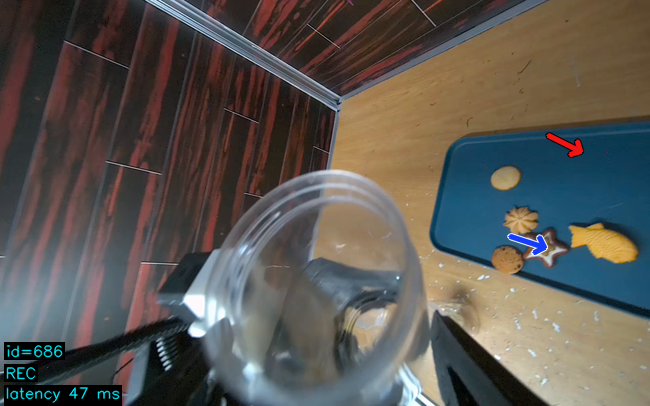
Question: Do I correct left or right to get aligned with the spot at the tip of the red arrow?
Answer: Right.

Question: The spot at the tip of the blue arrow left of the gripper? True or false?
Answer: False.

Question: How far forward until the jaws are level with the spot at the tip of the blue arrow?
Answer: 20.6cm.

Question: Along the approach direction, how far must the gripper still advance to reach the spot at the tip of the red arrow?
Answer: 26.4cm.

